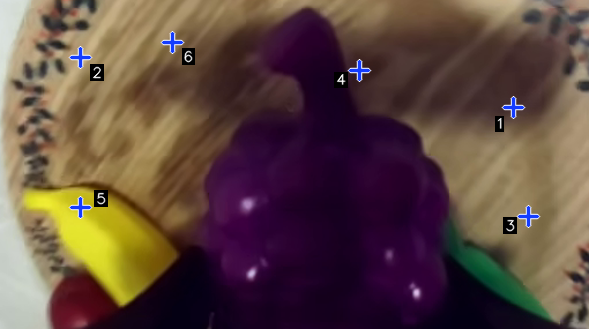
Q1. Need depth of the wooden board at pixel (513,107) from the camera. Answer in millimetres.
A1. 161

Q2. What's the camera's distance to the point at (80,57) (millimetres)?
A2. 185

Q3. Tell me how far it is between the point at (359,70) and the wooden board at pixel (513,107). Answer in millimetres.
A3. 64

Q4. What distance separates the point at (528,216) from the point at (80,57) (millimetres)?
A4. 213

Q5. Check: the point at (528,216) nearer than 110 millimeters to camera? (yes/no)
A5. no

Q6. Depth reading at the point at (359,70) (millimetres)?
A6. 171

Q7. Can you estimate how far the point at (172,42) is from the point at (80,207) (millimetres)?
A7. 88

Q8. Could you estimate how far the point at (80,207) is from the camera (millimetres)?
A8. 192

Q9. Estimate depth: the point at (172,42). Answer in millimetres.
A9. 179

